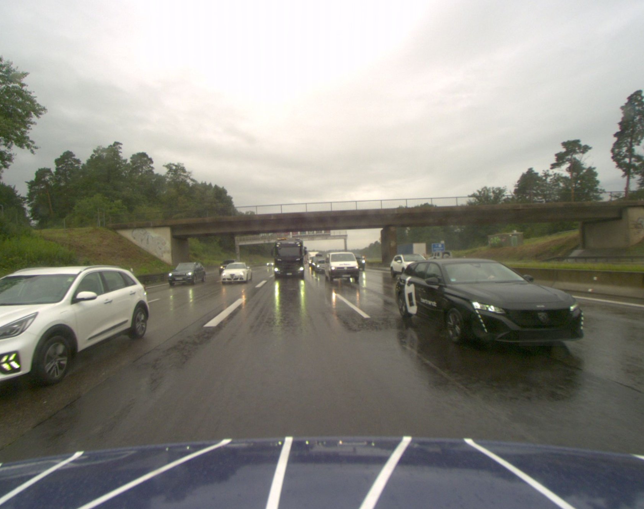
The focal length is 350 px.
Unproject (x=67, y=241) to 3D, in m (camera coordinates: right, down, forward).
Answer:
(-21.16, -1.12, 27.08)

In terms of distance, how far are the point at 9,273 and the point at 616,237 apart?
53.5 metres

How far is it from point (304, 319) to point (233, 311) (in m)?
3.11

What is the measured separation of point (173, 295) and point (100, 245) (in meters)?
17.9

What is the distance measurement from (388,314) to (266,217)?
1121 inches

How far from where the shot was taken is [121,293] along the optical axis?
643cm

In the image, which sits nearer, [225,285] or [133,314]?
[133,314]

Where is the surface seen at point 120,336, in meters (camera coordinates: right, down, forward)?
(-3.73, 1.50, 6.05)

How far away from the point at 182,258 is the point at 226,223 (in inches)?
282

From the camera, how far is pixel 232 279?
23247 millimetres

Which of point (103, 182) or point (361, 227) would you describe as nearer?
point (361, 227)

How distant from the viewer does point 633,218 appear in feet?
130

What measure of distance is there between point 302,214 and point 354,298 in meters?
16.6

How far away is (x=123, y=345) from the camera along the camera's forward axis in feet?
21.2

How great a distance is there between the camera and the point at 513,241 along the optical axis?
223 feet

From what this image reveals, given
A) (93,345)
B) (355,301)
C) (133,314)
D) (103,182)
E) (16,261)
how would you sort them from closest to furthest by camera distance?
(93,345)
(133,314)
(16,261)
(355,301)
(103,182)

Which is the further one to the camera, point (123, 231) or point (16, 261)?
point (123, 231)

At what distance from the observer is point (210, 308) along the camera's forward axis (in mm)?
11882

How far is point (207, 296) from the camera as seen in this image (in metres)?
15.9

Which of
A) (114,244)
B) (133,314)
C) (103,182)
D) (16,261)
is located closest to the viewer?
(133,314)

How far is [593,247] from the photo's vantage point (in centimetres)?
4418

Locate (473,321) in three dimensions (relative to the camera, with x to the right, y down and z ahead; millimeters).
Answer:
(2366, 1071, 5795)

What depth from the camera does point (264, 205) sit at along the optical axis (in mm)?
36833
